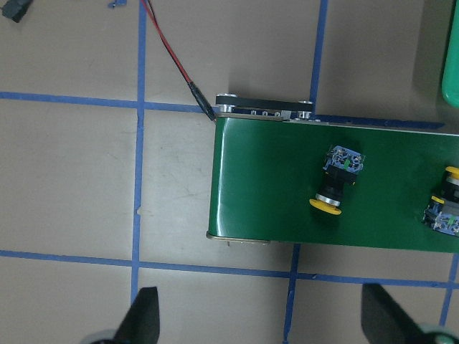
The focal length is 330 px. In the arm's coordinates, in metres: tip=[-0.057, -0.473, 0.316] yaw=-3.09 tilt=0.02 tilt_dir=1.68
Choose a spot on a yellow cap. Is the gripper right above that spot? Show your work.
Yellow cap: pixel (316, 203)
Where the gripper would land: (242, 192)
Error right in the picture ≈ 0.086 m
Error up in the picture ≈ -0.012 m
Picture right, in the arm's axes = (cos(yaw), sin(yaw)) = (cos(-3.09), sin(-3.09)) = (-0.999, -0.052)
Picture up, in the arm's axes = (-sin(yaw), cos(yaw)) = (0.052, -0.999)
Move = error right * picture right + error up * picture up = 0.086 * (-0.999, -0.052) + (-0.012) * (0.052, -0.999) = (-0.087, 0.008) m
New position = tip + move = (-0.057, -0.473) + (-0.087, 0.008) = (-0.144, -0.465) m
Length of the move = sqrt((-0.087)^2 + 0.008^2) = 0.087 m
Lined up (within 0.02 m)? 0.087 >= 0.02, so no
